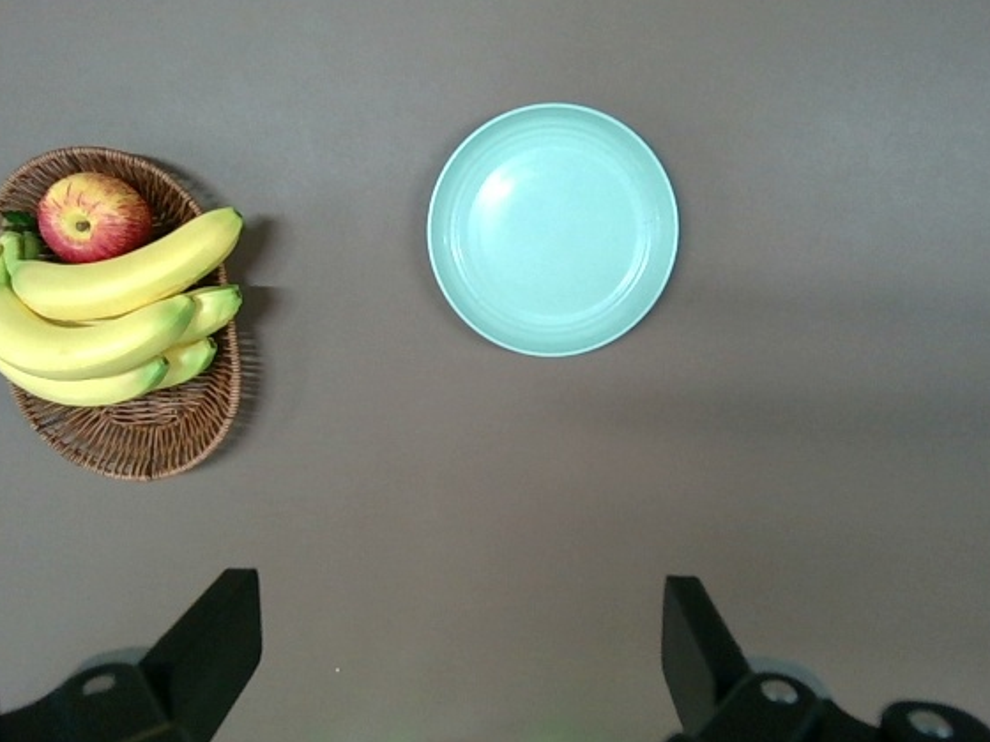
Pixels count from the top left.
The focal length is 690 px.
What's the forward offset of the pale mint-green plate at [554, 205] from the fingertips along the tool axis?
A: 40.8 centimeters
B: 23.2 centimeters
C: 13.2 centimeters
D: 7.5 centimeters
=> A
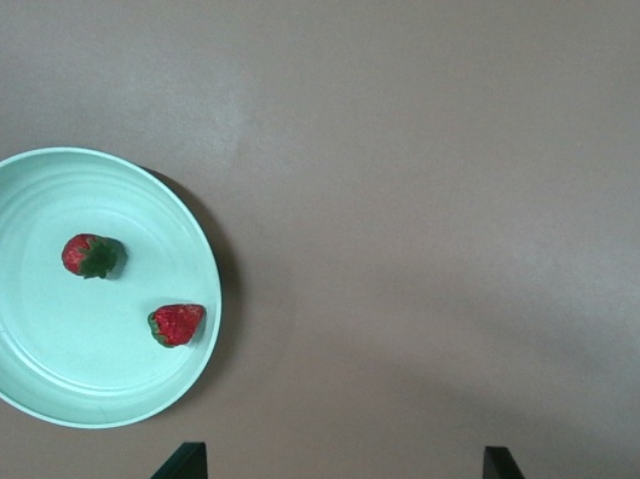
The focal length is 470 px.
What's the forward offset of the plate at [74, 357] from the fingertips along the tool axis?
A: 8.6 centimeters
B: 18.8 centimeters
=> B
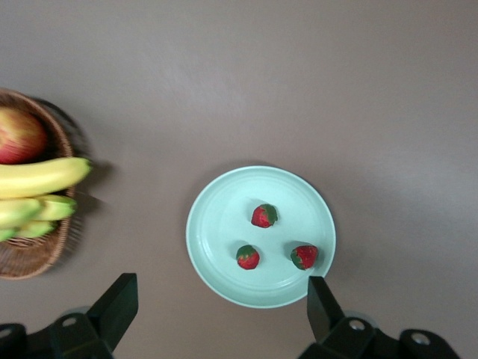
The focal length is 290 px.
What's the forward offset of the brown wicker basket at [25, 257] from the fingertips along the tool axis?
A: 46.4 centimeters
B: 78.8 centimeters
C: 27.4 centimeters
=> C
